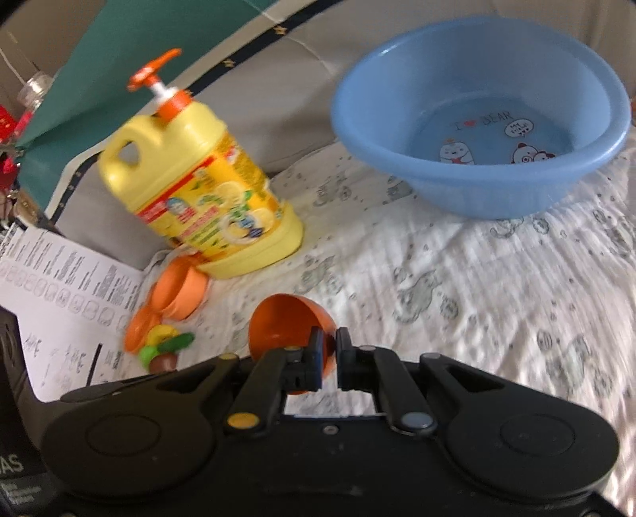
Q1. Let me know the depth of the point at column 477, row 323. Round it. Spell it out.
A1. Nineteen centimetres

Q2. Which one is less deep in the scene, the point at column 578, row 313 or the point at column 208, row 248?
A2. The point at column 578, row 313

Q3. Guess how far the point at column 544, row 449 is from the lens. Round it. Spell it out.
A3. Four centimetres

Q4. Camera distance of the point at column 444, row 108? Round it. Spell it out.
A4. Thirty-two centimetres

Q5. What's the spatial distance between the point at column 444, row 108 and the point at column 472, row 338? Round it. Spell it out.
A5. Twenty-nine centimetres

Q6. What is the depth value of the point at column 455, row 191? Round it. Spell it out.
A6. Twenty centimetres

